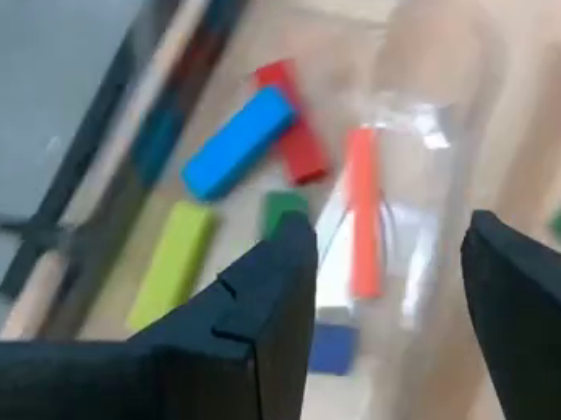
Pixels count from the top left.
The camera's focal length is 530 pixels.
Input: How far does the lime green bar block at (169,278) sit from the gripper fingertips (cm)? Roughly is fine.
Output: 22 centimetres
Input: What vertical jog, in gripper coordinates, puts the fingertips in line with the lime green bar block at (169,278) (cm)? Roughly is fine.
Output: down: 12 centimetres
